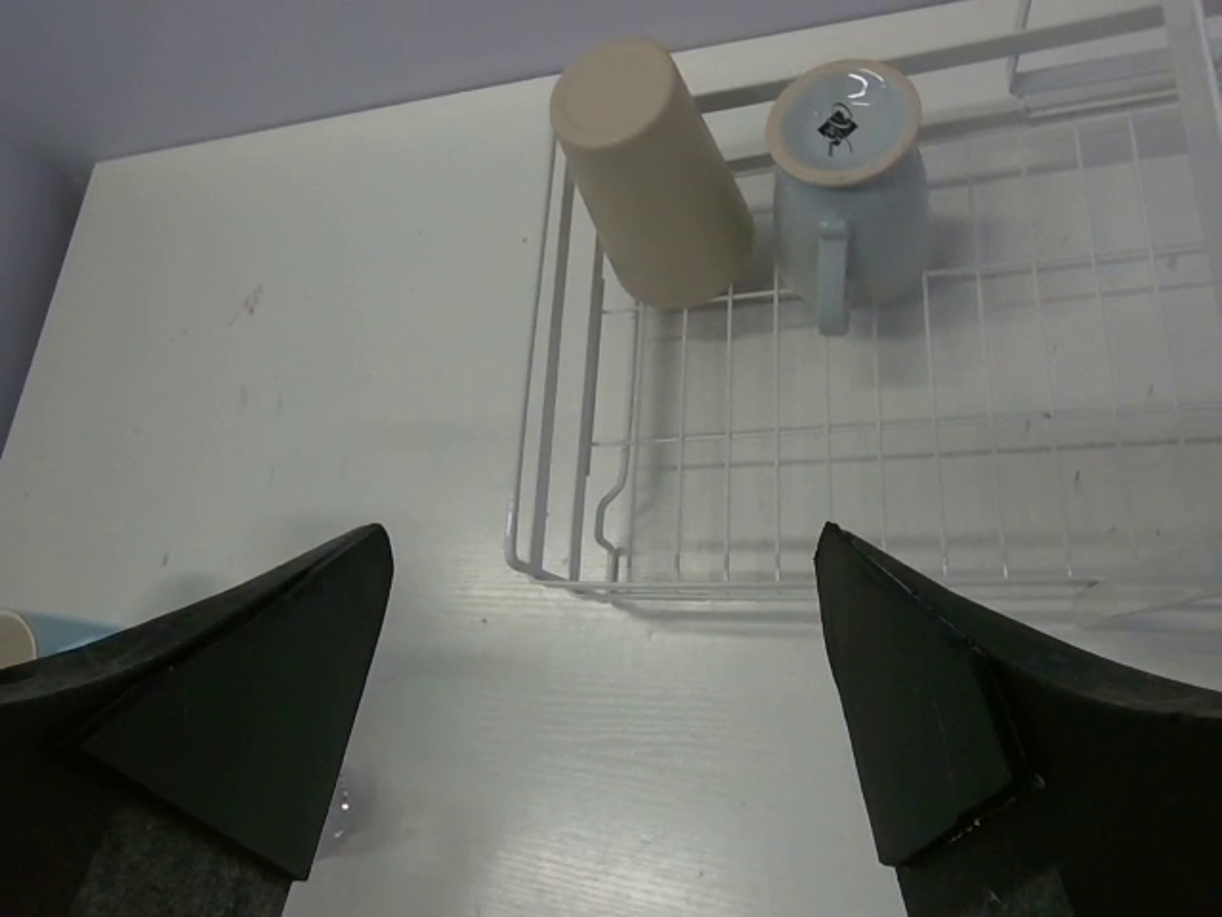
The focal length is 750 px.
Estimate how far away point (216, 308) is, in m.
0.627
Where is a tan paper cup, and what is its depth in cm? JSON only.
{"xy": [650, 172], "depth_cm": 34.3}
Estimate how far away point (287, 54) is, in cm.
58.9
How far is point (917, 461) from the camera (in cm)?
41.4
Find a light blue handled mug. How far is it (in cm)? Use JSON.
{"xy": [850, 201], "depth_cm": 33.4}
